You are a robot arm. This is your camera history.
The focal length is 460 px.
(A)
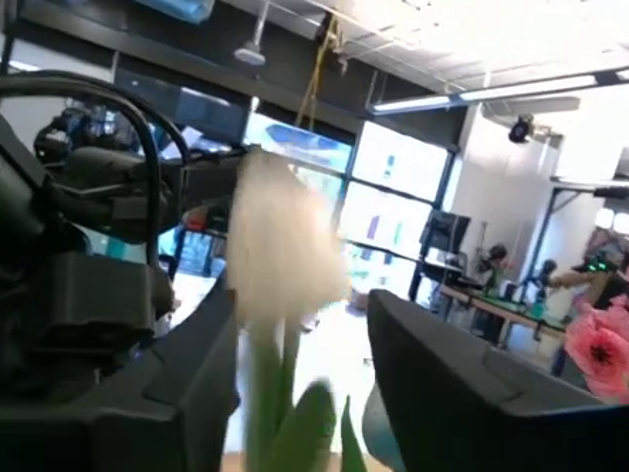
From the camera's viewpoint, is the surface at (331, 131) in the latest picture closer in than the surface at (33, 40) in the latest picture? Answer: Nope.
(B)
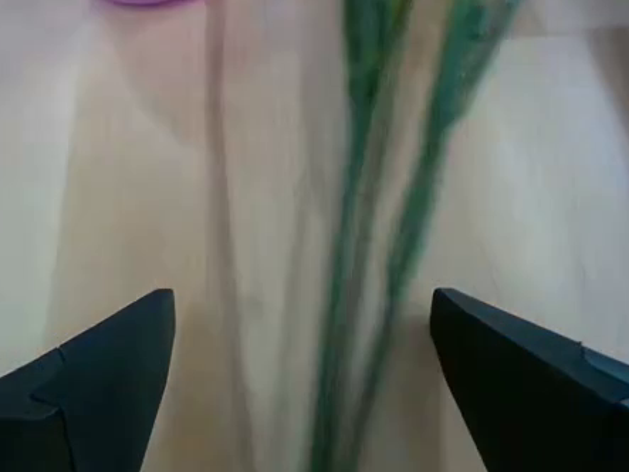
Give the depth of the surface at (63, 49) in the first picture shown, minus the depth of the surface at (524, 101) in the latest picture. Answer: 3.82m.
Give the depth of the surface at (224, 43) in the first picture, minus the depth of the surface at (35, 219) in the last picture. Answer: 4.24m.
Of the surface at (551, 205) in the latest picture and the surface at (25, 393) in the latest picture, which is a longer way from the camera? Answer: The surface at (551, 205) in the latest picture.
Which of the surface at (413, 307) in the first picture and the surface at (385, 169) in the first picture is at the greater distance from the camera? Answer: The surface at (385, 169) in the first picture.
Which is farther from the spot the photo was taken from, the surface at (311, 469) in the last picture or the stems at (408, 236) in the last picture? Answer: The stems at (408, 236) in the last picture.
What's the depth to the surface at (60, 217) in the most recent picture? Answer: Around 0.13m.
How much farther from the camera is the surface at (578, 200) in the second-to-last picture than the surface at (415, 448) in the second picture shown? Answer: 4.47m.
